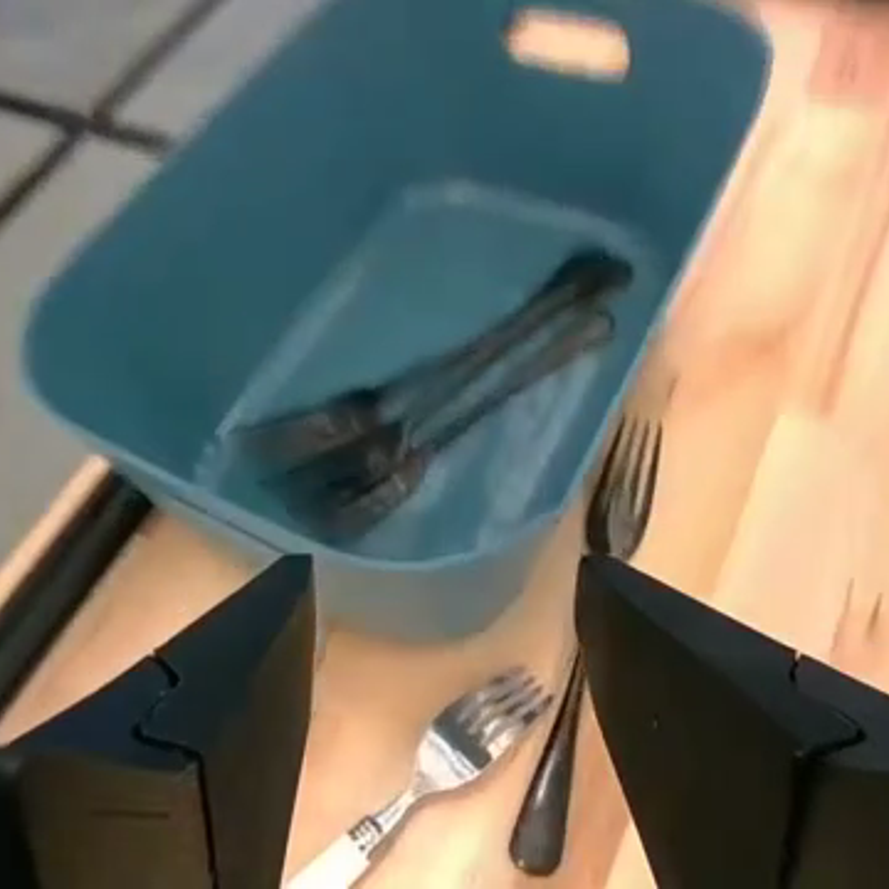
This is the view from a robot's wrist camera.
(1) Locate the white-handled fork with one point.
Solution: (x=416, y=788)
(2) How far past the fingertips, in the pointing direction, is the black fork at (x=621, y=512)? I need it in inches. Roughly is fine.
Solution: About 8 inches, forward only.
